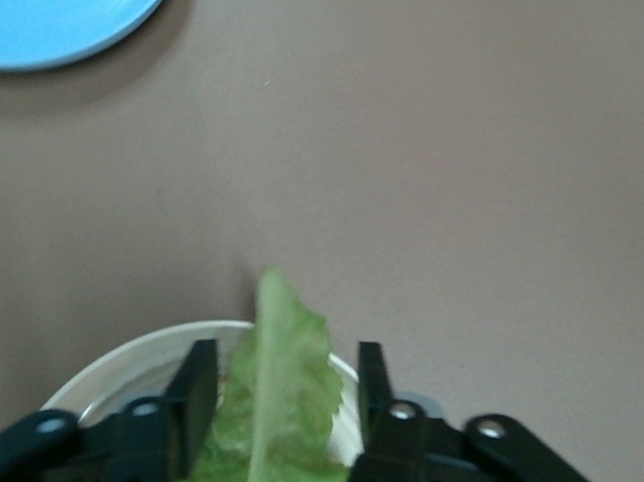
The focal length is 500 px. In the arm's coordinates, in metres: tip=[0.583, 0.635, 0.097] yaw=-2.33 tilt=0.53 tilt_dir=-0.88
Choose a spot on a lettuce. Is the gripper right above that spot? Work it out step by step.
Lettuce: at (263, 449)
Where the gripper would land: (288, 377)
Offset right in the picture ≈ -0.010 m
Offset up in the picture ≈ -0.027 m
Picture right, in the arm's axes = (cos(yaw), sin(yaw)) = (cos(-2.33), sin(-2.33)) = (-0.688, -0.725)
Picture up, in the arm's axes = (-sin(yaw), cos(yaw)) = (0.725, -0.688)
Move = offset right × picture right + offset up × picture up = -0.010 × (-0.688, -0.725) + (-0.027) × (0.725, -0.688) = (-0.013, 0.026) m
New position = tip + move = (0.583, 0.635) + (-0.013, 0.026) = (0.570, 0.661) m
Distance to move = √((-0.013)² + 0.026²) = 0.029 m
Lined up (within 0.02 m)? 0.029 ≥ 0.02, so no
